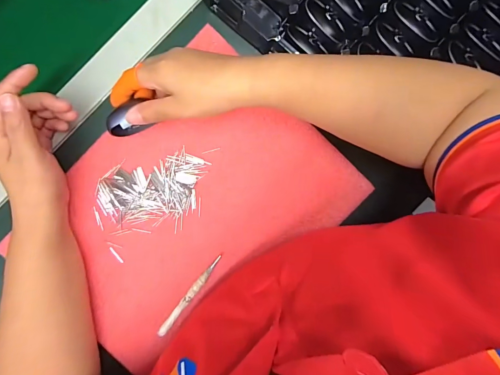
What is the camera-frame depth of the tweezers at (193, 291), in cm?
36.1
